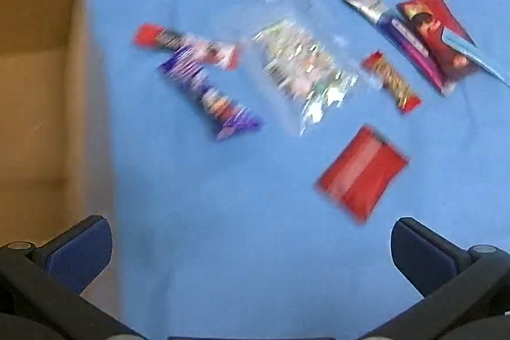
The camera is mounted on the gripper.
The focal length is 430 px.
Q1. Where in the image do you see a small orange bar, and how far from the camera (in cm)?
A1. [392, 83], 41.4 centimeters

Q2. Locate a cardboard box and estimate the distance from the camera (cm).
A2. [81, 88], 24.6 centimeters

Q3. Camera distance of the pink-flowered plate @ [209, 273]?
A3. This photo doesn't show any pink-flowered plate.

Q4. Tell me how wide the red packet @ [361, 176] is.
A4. Around 5.2 centimeters.

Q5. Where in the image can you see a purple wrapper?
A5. [208, 93]

